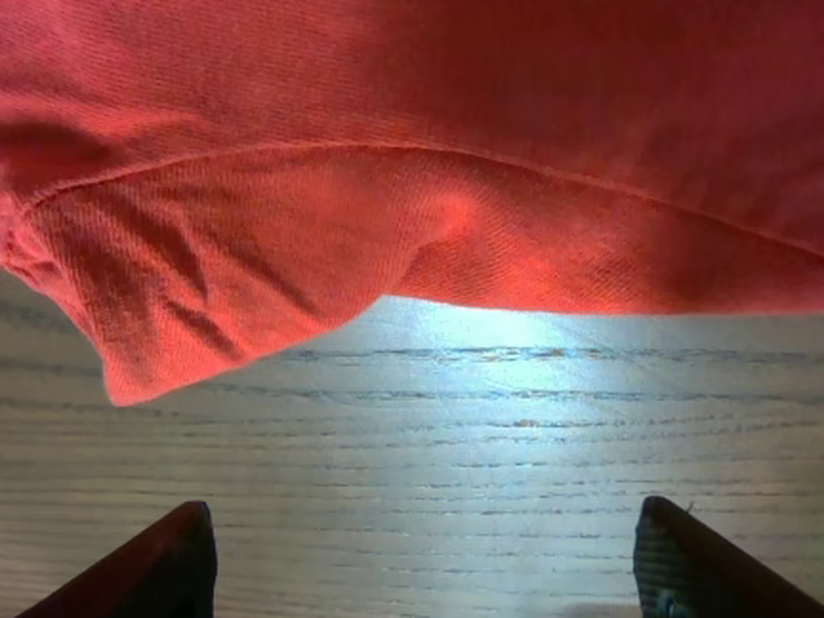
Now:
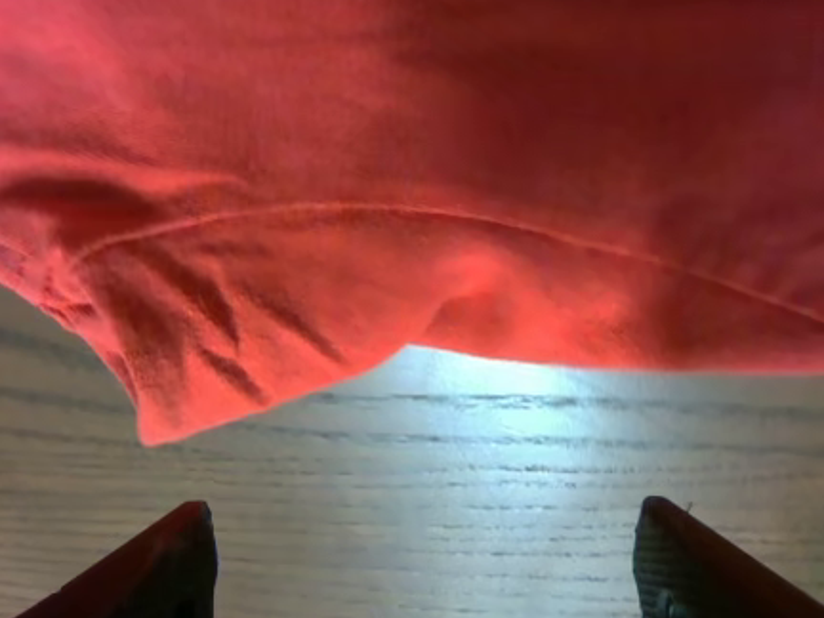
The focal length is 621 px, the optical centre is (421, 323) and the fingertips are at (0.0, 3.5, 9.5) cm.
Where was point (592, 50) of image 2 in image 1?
out of view
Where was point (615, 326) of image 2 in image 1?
[601, 267]
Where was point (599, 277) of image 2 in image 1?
[583, 213]
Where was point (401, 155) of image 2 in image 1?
[368, 86]
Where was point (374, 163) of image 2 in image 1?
[341, 95]
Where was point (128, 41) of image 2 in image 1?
out of view
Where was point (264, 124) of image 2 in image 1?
[222, 57]
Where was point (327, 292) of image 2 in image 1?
[297, 239]
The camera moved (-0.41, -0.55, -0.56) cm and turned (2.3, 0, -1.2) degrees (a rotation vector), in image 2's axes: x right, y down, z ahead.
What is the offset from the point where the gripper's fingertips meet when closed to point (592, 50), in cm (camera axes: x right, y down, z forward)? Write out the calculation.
Match in image 1: out of view, so can't triangulate
Depth by eye ≈ 9.8 cm
Right of the camera = (x - centre x) · depth / focal length = (592 - 421) · 9.8 / 621 = 2.7 cm
Down from the camera = (y - centre y) · depth / focal length = (50 - 323) · 9.8 / 621 = -4.3 cm
Offset = (right, down, depth) - fingertips = (2.7, -4.3, 9.8) - (0.0, 3.5, 9.5) = (2.7, -7.8, 0.3) cm
Between the fingers? no
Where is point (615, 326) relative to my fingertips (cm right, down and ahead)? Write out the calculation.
Match in image 1: (601, 267)
Lens distortion: small
With the camera's turn undone = (601, 267) rotated by (-2.3, 0, 1.2) degrees = (601, 296)
Shift in y = 296 - 326 = -30 px
Pixels from centre = 296 - 323 = -27 px
Depth = (focal length · move down - pixels from centre · move ahead) / shift = (621 · (-0.55) - (-27) · (-0.56)) / (-30) = (-341.55 - 15.12) / (-30) = -356.67 / (-30) = 11.9 cm
Right of the camera = (x - centre x) · depth / focal length = (615 - 421) · 11.9 / 621 = 3.7 cm
Down from the camera = (y - centre y) · depth / focal length = (326 - 323) · 11.9 / 621 = 0.1 cm
Offset = (right, down, depth) - fingertips = (3.7, 0.1, 11.9) - (0.0, 3.5, 9.5) = (3.7, -3.4, 2.4) cm
Between the fingers? no
